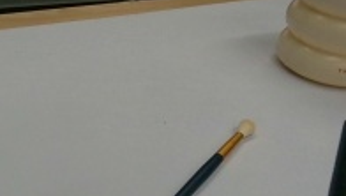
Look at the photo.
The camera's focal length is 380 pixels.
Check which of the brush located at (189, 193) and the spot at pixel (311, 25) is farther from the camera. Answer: The spot at pixel (311, 25).
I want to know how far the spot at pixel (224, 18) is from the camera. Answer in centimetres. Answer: 53.6 cm.
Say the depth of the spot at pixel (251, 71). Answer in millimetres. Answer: 407 mm.
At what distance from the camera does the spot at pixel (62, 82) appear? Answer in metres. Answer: 0.331 m.
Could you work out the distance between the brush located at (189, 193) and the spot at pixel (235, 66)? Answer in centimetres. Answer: 20.2 cm.
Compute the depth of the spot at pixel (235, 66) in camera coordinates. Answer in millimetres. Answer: 412 mm.
